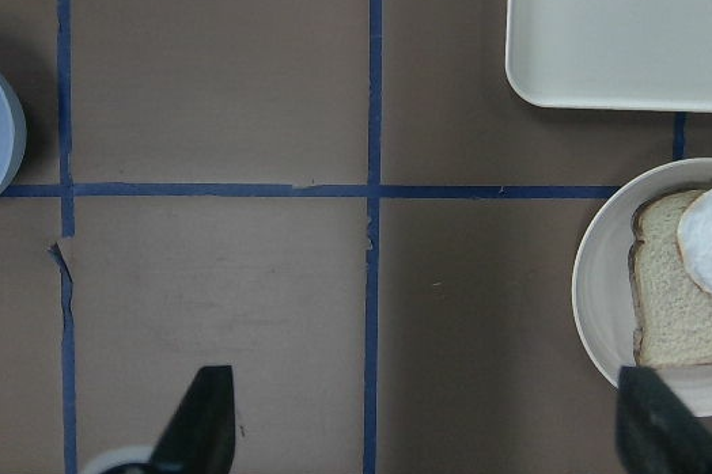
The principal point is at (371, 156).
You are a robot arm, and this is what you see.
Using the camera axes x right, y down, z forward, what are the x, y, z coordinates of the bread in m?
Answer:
(0.241, 0.133, 0.483)
